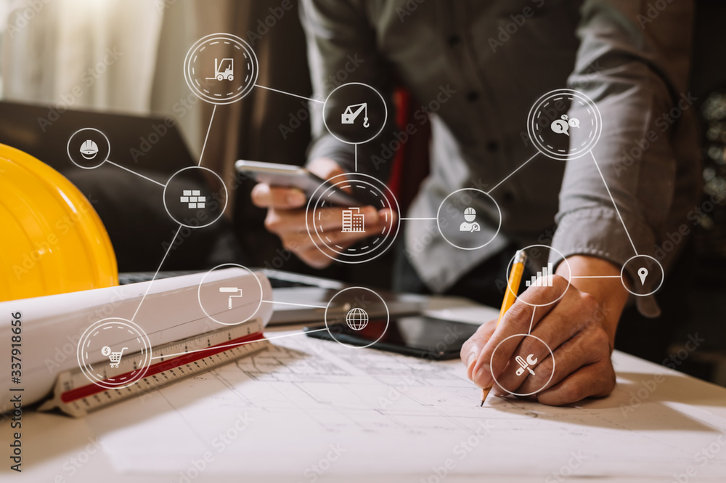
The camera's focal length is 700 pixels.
- Please compute the straight-line distance between the laptop at pixel [308, 295] and the red-handled ruler at pixel [157, 370].
1. 5 inches
2. 1 inch
3. 2 inches
4. 10 inches
- 4. 10 inches
- From this vantage point, how far off is the red-handled ruler?
1. 13 inches
2. 20 inches
- 2. 20 inches
- the depth at the spot at pixel [495, 140]?
1. 69 inches
2. 35 inches
- 2. 35 inches
- How far apart, point to point, are the spot at pixel [495, 140] and the yellow pencil at pixel [509, 296]?
1. 6 inches
2. 16 inches
3. 3 inches
4. 10 inches
- 2. 16 inches
